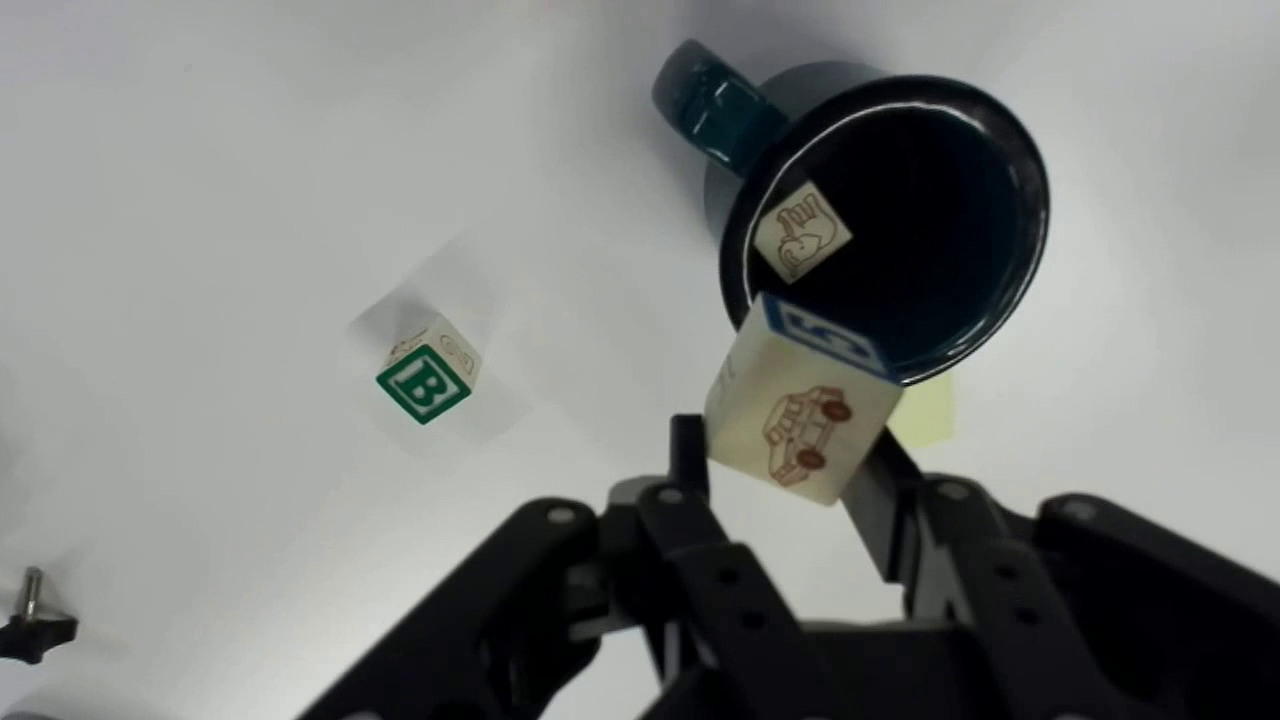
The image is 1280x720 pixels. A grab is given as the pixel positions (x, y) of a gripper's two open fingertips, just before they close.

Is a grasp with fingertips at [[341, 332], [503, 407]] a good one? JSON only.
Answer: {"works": true}

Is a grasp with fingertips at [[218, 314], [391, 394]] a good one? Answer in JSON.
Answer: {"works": false, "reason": "misses"}

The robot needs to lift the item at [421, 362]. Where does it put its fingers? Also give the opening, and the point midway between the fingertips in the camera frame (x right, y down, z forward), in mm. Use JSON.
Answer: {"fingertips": [[368, 293], [501, 410]], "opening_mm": 81, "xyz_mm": [-94, -4, 336]}

